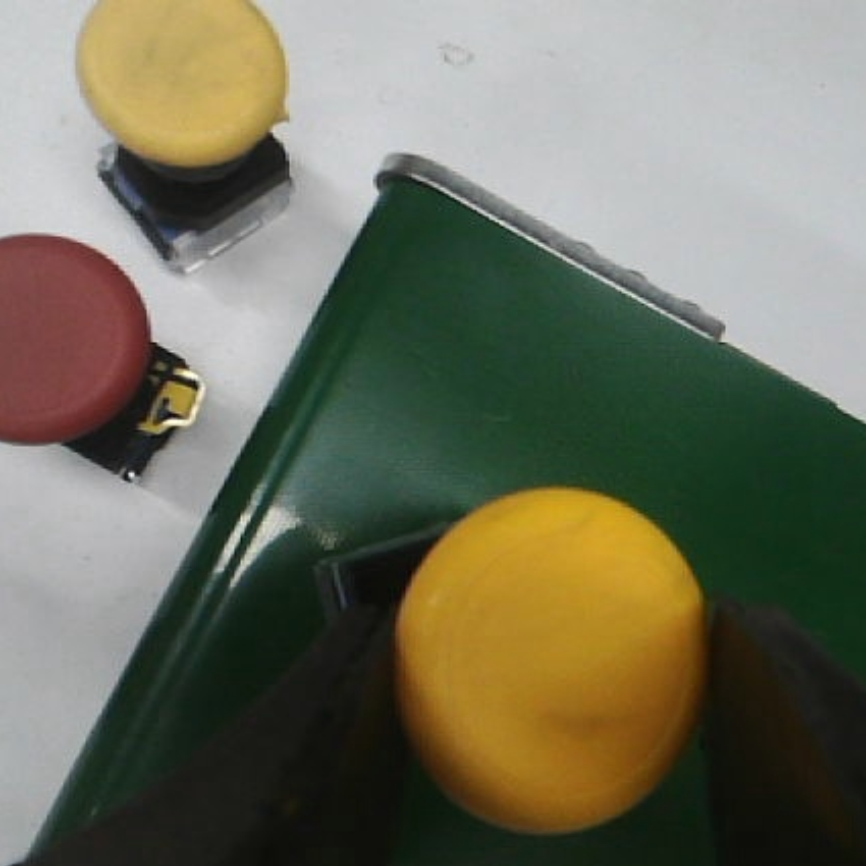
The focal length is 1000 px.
- the yellow button at (553, 661) real width (cm): 3.8
- depth to the red button at (31, 327) (cm): 17.9
- estimated depth of the yellow button at (553, 661) (cm): 11.9
